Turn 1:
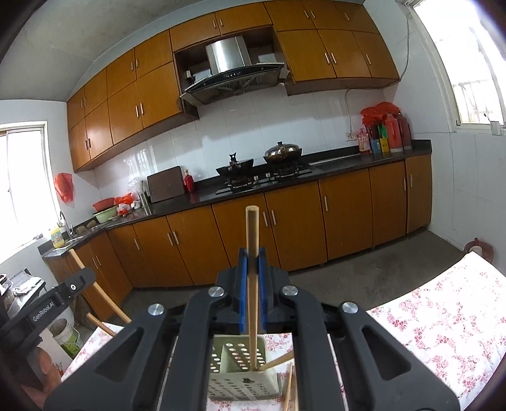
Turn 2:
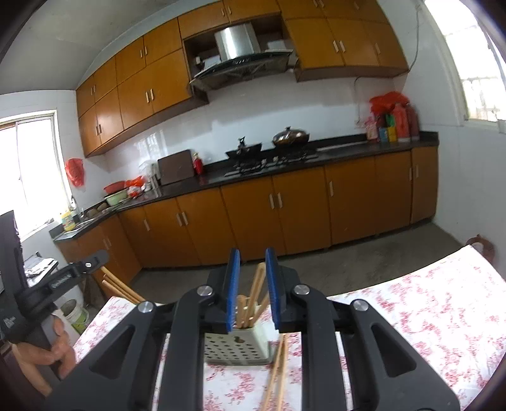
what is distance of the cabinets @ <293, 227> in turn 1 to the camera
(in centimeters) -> The depth is 133 centimeters.
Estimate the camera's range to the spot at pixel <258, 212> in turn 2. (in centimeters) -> The depth is 140 centimeters.
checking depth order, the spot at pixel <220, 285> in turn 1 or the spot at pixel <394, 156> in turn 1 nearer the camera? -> The spot at pixel <220, 285> in turn 1 is nearer the lens.
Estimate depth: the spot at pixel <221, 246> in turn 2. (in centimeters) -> Looks like 154 centimeters.
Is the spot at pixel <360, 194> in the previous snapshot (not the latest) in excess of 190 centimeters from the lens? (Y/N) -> N
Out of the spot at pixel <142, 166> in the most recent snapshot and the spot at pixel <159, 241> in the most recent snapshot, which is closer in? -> It's the spot at pixel <159, 241> in the most recent snapshot.
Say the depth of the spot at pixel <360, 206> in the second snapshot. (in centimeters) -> Its depth is about 130 centimeters.
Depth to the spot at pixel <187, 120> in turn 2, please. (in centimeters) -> 176 centimeters or so.
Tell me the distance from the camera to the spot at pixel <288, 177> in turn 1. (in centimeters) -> I'd estimate 131 centimeters.
